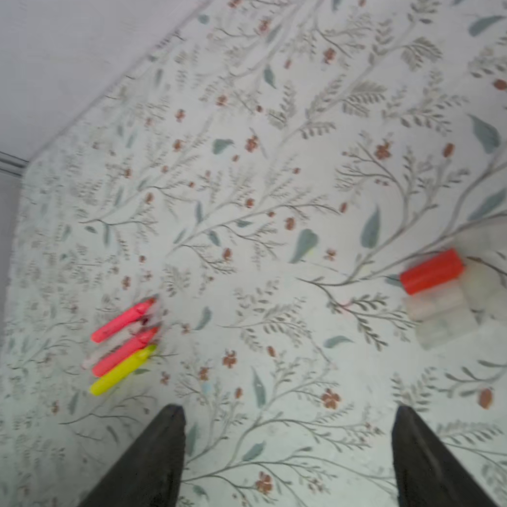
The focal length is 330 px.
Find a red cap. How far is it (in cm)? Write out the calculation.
Pixel: (439, 269)
Edges: (404, 288), (460, 259)
Size in pixels = √((460 − 404)² + (288 − 259)²) = 63 px
Physical size ≈ 3.8 cm
Depth = focal length × physical size ÷ size in pixels = 330 × 3.8 ÷ 63 = 19.9 cm
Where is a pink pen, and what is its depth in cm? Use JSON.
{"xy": [137, 342], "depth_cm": 36.3}
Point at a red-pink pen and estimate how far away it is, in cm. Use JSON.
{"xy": [140, 308], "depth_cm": 37.3}
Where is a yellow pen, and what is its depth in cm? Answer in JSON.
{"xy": [108, 381], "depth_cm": 38.1}
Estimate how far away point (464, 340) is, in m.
0.205
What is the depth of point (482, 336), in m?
0.199
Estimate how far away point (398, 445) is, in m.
0.089
